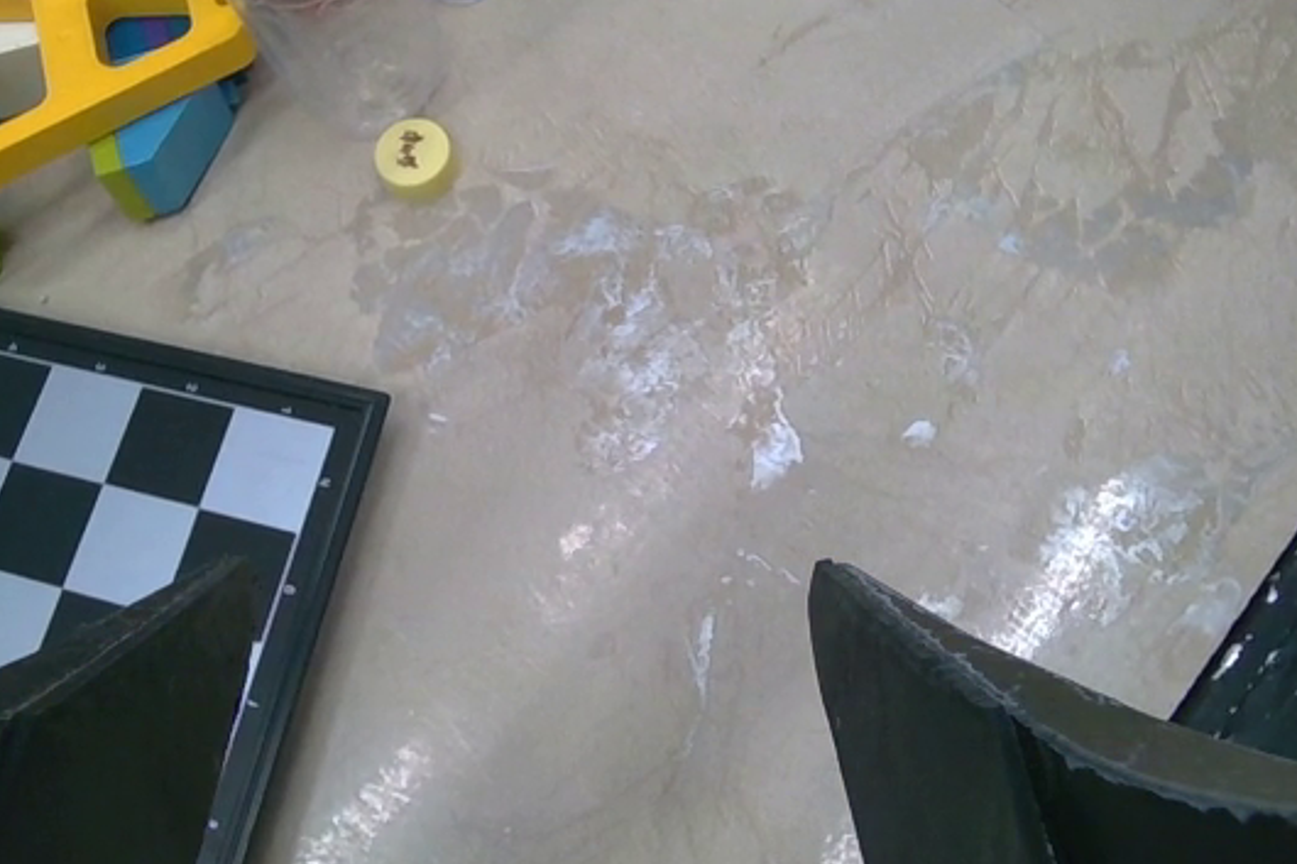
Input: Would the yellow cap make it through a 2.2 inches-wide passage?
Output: yep
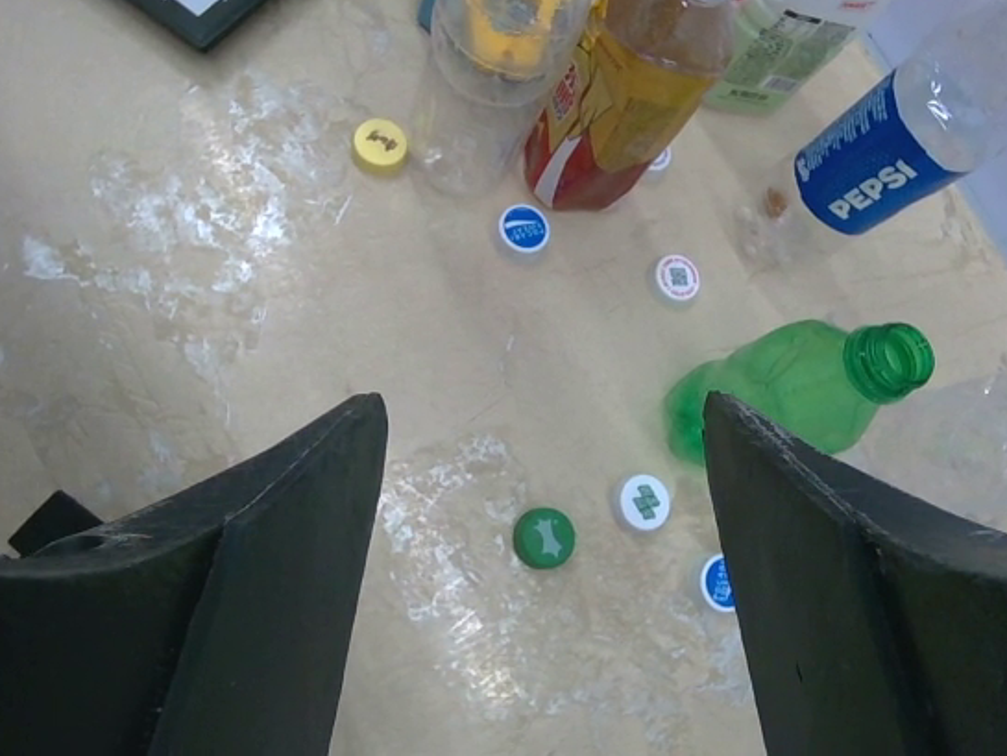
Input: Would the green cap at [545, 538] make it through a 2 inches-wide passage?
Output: yep
